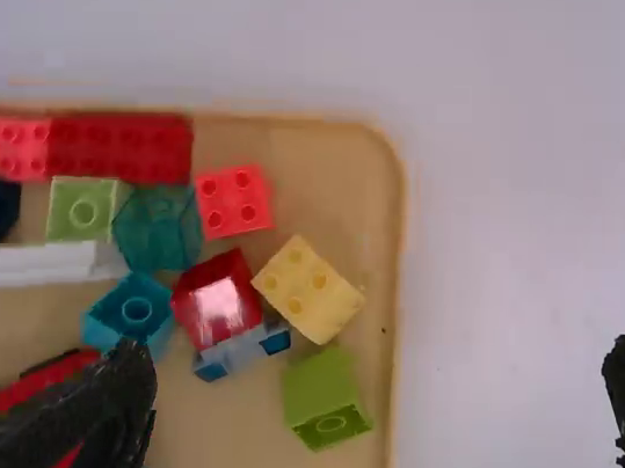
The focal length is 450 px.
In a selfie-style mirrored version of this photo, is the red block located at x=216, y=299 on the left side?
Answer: no
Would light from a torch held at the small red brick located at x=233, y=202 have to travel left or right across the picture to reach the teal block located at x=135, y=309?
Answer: left
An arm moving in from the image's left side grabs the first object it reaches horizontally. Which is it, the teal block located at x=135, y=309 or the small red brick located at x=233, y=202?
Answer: the teal block
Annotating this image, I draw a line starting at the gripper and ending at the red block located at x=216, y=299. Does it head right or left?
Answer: left
